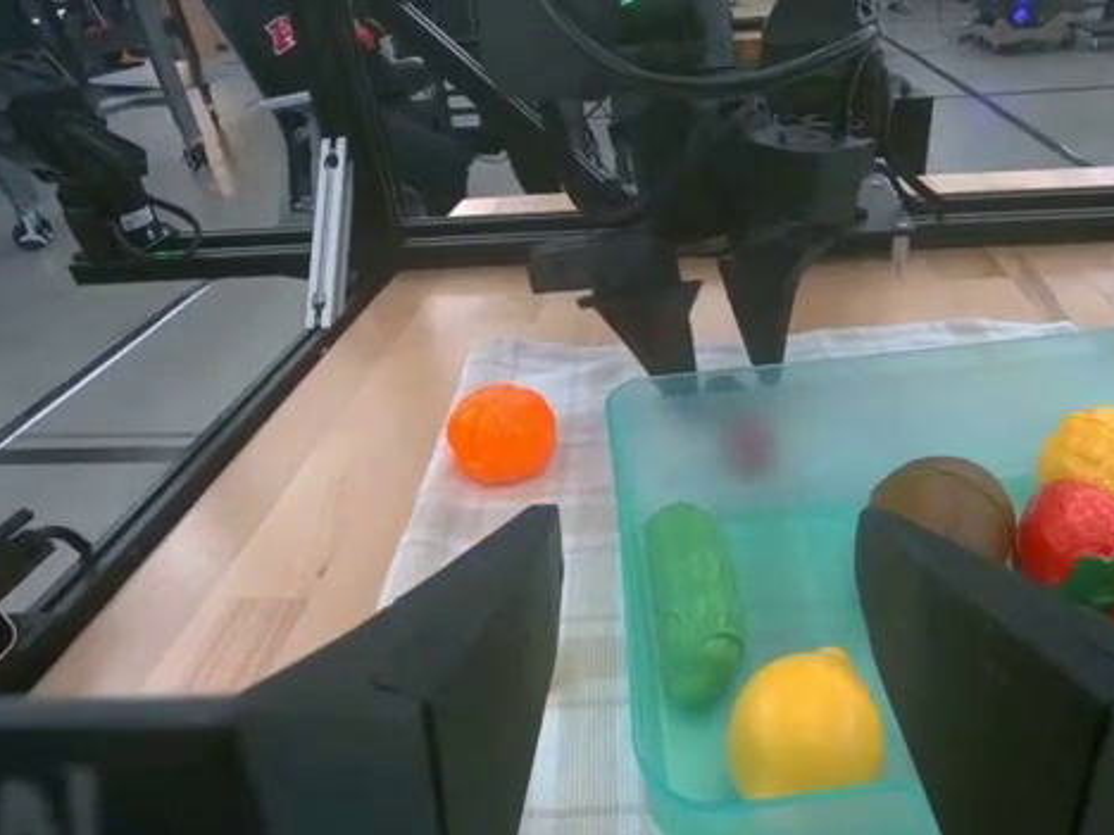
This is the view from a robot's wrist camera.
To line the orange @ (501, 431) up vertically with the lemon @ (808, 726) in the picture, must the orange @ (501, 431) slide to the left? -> no
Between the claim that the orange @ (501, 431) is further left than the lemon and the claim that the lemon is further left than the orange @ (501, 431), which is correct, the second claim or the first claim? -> the first claim
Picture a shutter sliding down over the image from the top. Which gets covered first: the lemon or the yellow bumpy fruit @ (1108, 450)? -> the yellow bumpy fruit
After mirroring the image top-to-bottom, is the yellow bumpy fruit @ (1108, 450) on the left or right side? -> right
